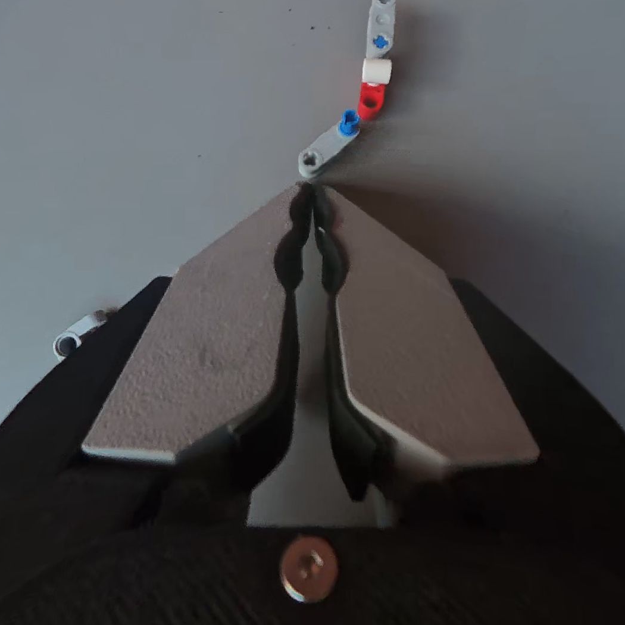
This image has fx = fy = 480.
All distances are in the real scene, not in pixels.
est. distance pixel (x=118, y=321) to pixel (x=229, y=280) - 0.021 metres
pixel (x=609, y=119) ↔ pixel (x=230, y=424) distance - 0.162 metres
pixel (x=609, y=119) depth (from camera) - 0.154 metres
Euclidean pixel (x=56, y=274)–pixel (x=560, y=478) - 0.140 metres
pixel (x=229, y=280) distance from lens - 0.095 metres
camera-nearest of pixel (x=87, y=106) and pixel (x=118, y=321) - pixel (x=118, y=321)
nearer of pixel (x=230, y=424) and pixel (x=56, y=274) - pixel (x=230, y=424)
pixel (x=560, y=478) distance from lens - 0.066 metres
